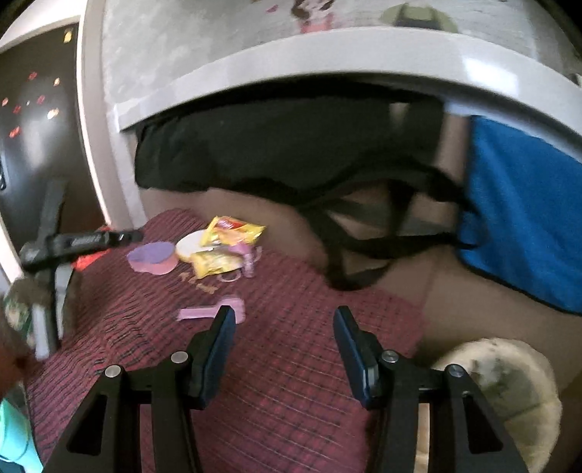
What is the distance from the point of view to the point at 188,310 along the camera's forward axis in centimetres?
29.9

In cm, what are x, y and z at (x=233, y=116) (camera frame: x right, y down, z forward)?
(-8.6, -18.5, 32.2)

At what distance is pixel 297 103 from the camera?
0.860ft

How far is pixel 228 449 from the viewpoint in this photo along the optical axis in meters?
0.146

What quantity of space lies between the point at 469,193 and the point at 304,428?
0.279m

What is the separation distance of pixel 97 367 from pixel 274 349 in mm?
250

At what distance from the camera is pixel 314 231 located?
326 mm

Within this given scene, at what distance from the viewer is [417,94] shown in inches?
7.44

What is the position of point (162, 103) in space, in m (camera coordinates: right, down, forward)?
(-0.268, -0.288, 0.391)

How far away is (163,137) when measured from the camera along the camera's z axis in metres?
0.442

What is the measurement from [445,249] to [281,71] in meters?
0.284

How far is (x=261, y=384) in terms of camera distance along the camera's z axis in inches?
8.32

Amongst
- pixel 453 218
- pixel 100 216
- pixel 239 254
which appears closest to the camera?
pixel 453 218

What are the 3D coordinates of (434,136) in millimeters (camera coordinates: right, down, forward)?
(143, -101, 190)

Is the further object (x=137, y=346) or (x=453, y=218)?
(x=137, y=346)

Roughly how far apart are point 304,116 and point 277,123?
0.041 meters

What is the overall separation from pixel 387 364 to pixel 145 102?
0.653 metres

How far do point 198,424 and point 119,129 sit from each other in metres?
0.882

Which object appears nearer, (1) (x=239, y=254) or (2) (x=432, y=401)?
(2) (x=432, y=401)

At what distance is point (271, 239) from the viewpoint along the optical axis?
0.415 m

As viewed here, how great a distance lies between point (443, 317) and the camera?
26.7 cm

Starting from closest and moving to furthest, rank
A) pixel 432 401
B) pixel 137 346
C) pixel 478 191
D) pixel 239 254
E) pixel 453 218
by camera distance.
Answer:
pixel 432 401 → pixel 478 191 → pixel 453 218 → pixel 137 346 → pixel 239 254

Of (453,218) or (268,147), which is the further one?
(268,147)
